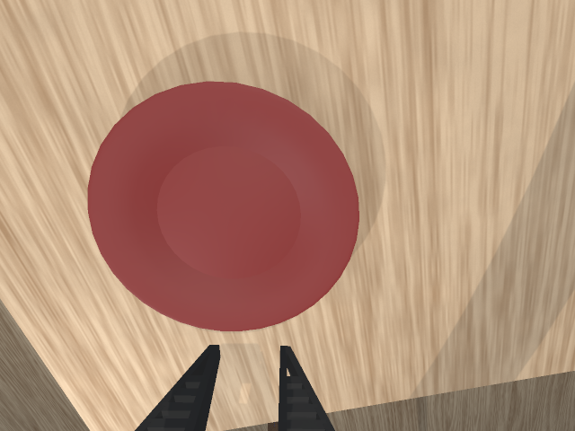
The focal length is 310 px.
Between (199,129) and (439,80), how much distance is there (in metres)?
0.170

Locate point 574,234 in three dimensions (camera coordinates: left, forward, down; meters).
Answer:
(-0.245, 0.262, 0.017)

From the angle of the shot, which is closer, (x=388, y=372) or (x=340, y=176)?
(x=340, y=176)

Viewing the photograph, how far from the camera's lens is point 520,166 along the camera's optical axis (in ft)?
0.780

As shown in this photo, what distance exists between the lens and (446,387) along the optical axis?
0.326 metres

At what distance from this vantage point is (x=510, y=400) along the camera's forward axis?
1.543 m

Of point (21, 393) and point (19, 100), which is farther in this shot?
point (21, 393)

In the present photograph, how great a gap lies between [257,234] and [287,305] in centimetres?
6.7

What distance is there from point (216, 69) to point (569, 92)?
0.250 m

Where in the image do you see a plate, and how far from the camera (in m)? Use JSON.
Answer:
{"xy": [223, 206], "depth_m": 0.238}

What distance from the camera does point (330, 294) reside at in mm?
277

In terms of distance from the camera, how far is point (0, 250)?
0.251m

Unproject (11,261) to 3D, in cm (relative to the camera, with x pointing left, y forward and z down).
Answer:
(23.0, 25.5, 3.9)

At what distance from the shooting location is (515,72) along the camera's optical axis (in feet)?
0.697

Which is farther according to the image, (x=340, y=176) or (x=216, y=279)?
(x=216, y=279)

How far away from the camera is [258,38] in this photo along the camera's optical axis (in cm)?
20.0

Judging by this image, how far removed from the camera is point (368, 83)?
0.212m

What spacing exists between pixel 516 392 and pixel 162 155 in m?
2.019
